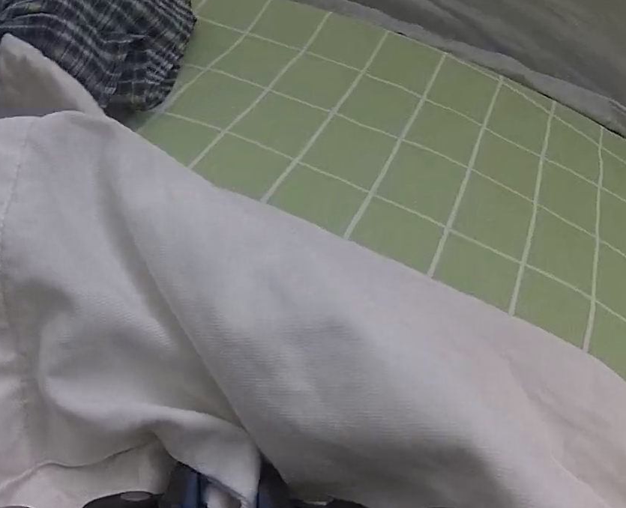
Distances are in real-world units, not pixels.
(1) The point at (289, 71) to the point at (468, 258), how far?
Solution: 14.9cm.
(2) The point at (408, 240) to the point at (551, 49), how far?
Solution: 21.4cm.
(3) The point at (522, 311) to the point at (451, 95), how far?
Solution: 14.9cm.
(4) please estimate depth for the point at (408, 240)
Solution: 24.2cm.
